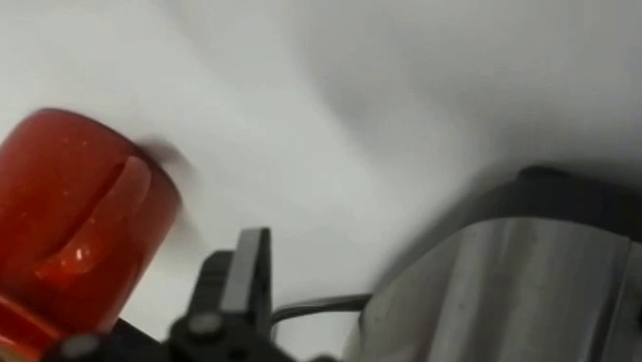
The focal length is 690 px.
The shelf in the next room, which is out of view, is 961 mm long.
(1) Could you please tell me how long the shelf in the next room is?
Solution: The shelf in the next room is 961 mm long.
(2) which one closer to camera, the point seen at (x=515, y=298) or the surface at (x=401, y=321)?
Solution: point seen at (x=515, y=298)
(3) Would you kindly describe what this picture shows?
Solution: A red mug and a silver metallic appliance with a black end are on a pale surface, with dark gripper parts at the bottom edge.
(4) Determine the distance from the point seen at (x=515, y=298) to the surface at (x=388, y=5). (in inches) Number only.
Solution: 3.1
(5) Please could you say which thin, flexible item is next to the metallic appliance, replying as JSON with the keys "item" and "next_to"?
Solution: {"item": "dark cable", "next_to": "metallic appliance"}
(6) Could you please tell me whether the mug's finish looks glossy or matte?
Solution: Glossy
